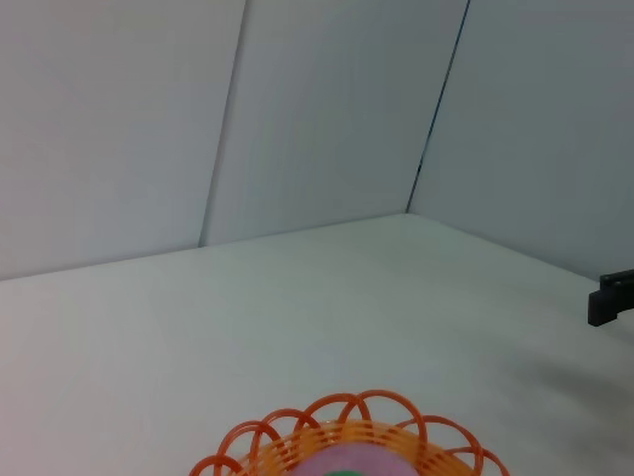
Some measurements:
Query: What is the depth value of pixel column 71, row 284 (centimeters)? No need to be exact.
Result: From the lens, pixel column 71, row 284 is about 54 cm away.
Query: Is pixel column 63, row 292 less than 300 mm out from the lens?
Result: no
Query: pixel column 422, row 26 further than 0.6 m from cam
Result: yes
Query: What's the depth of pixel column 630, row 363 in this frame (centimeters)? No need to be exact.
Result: Pixel column 630, row 363 is at a depth of 66 cm.
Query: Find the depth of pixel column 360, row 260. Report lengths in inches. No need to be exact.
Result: In this image, the depth of pixel column 360, row 260 is roughly 30 in.
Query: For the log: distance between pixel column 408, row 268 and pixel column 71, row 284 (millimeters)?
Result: Going straight from pixel column 408, row 268 to pixel column 71, row 284 covers 354 mm.
